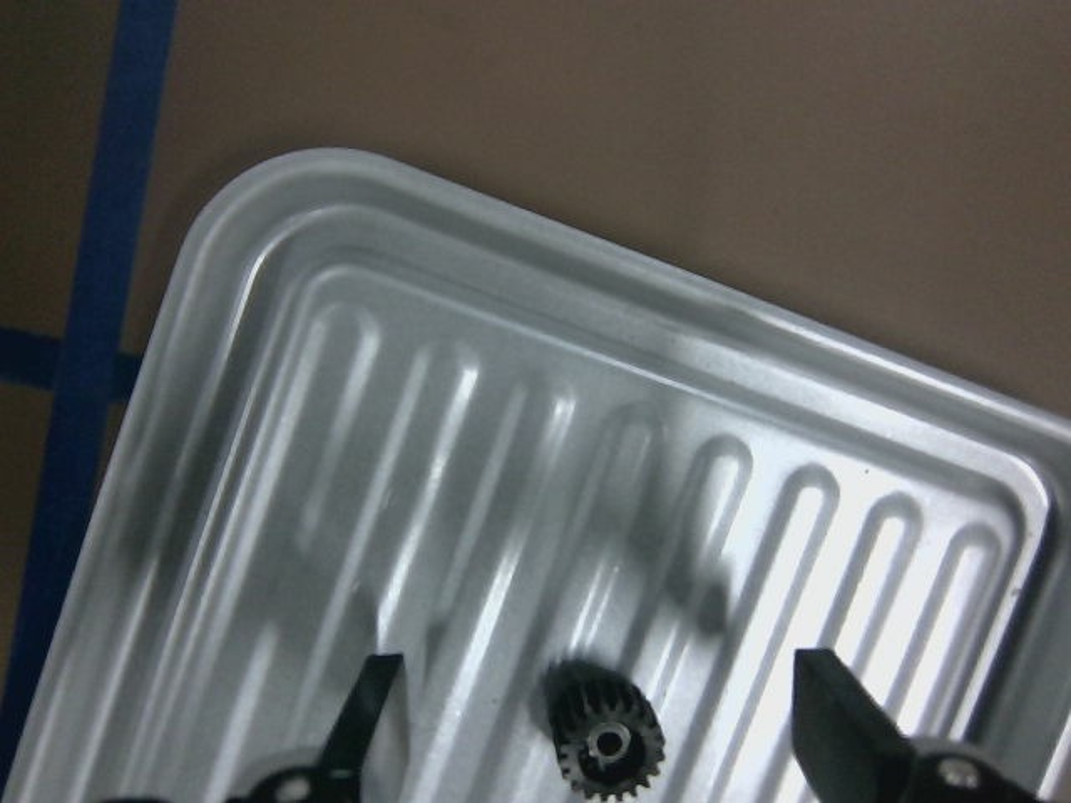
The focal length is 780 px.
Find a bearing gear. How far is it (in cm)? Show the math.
Location: (604, 723)
Opposite edges: (557, 750), (660, 726)
Apparent span = √((660 - 557)² + (750 - 726)²) = 106 px
True span ≈ 2.1 cm
Depth = focal length · true span / apparent span = 780 · 2.1 / 106 = 15.5 cm
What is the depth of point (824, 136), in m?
0.160
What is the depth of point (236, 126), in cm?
14.6
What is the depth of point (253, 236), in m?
0.141
